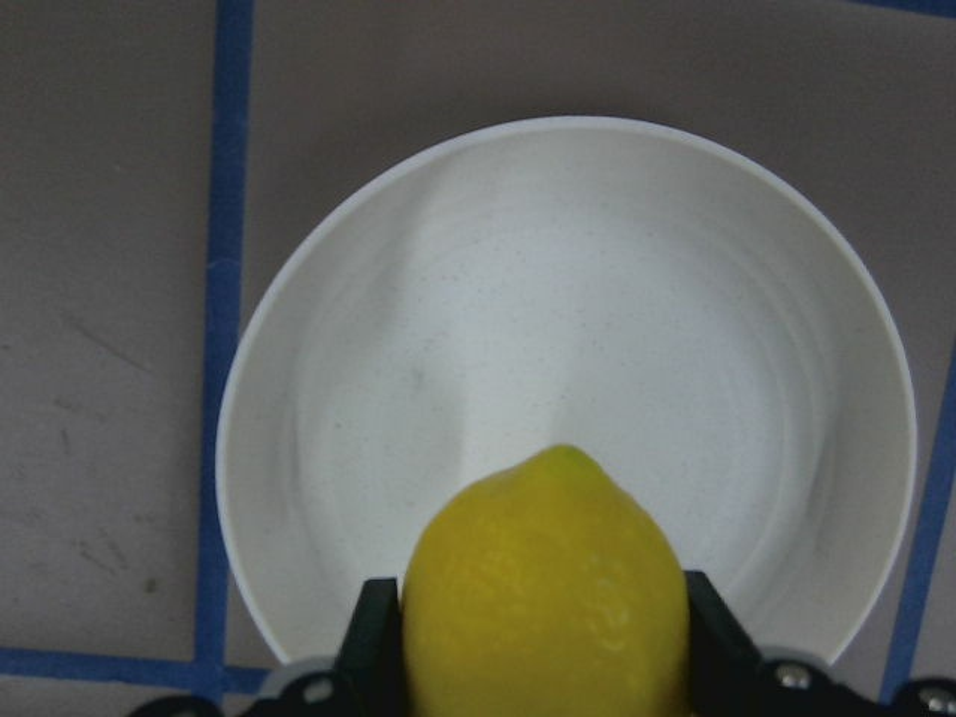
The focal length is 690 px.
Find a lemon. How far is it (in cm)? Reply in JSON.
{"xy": [545, 589], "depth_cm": 13.1}
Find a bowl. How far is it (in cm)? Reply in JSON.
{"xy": [605, 284], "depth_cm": 20.8}
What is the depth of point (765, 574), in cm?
22.3
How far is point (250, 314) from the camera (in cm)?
20.8
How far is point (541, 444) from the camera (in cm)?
21.6
